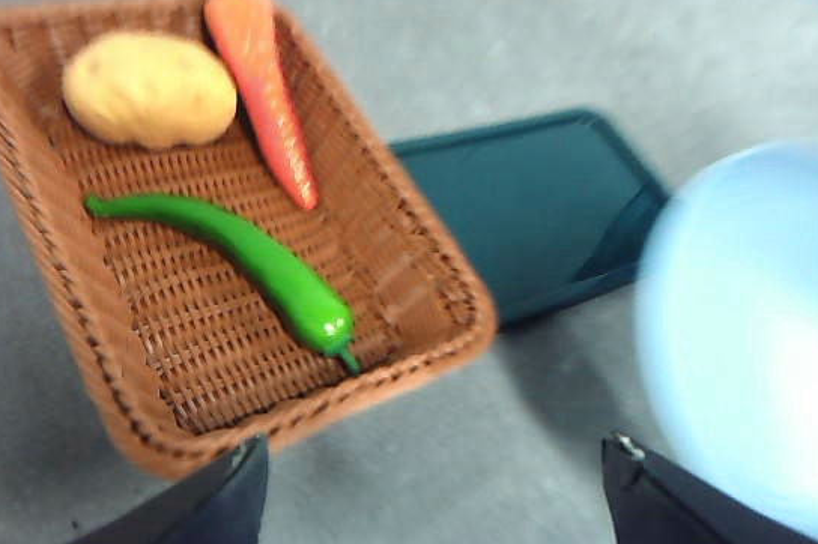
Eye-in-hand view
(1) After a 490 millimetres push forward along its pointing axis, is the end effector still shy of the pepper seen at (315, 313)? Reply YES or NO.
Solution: NO
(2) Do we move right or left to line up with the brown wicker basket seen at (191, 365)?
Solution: left
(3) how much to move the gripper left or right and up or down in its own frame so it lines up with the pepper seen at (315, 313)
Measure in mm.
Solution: 63 millimetres to the left / 49 millimetres down
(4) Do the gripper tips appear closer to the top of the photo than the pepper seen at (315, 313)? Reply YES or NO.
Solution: NO
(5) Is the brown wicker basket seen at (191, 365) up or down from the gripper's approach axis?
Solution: down
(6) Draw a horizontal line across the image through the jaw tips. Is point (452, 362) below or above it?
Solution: above
